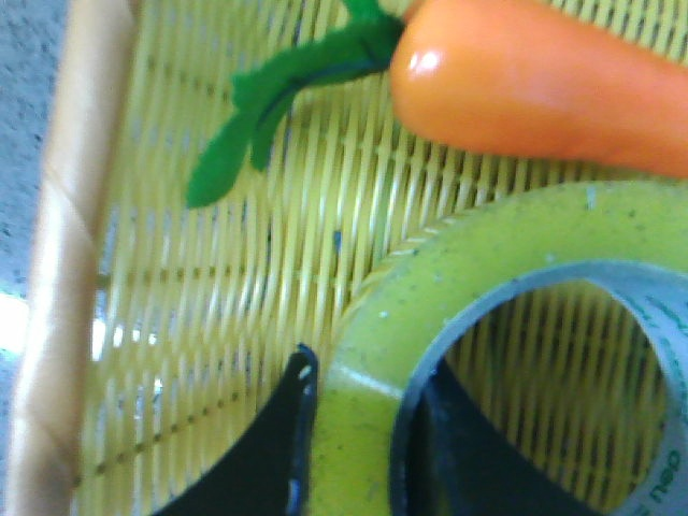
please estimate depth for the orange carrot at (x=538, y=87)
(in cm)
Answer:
14.2 centimeters
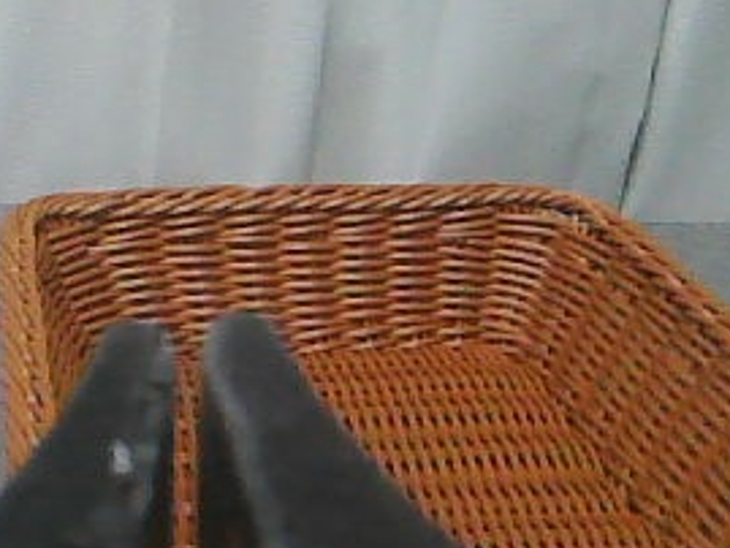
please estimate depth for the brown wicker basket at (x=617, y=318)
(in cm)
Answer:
51.1 centimeters
